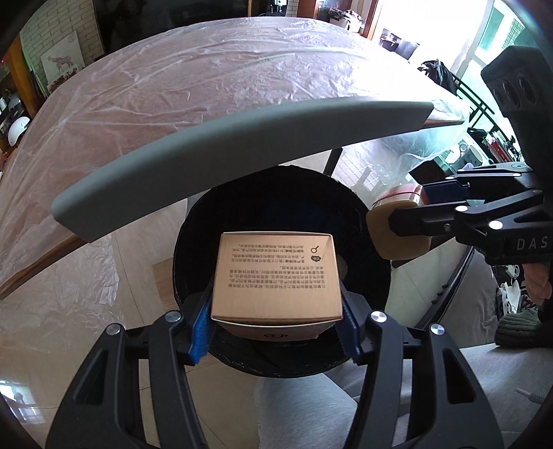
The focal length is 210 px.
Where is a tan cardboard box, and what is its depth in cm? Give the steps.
Location: (277, 276)
Endpoints: (213, 286), (339, 286)
Size in pixels = 339 - 213 = 126 px
Actual size: about 5.6 cm
Depth = focal length * actual size / size in pixels = 210 * 5.6 / 126 = 9.3 cm
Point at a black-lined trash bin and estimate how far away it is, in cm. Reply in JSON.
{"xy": [366, 276], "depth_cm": 23.2}
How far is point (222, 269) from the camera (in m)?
0.092
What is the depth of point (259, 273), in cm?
9.2
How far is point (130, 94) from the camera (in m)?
0.130
